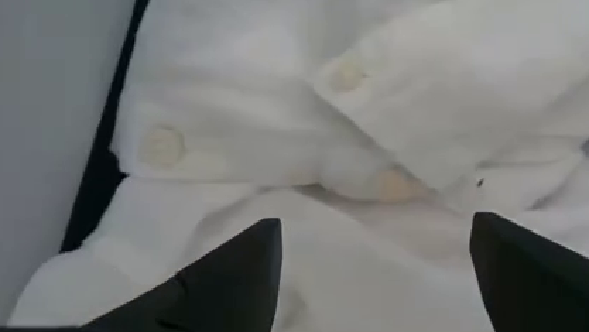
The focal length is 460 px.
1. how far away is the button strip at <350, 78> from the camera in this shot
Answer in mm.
146 millimetres
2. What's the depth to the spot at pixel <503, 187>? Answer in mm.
153 millimetres
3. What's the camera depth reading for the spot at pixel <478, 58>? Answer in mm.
135 millimetres
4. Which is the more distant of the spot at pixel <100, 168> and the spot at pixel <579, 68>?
The spot at pixel <100, 168>
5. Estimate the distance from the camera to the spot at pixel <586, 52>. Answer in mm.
131 millimetres
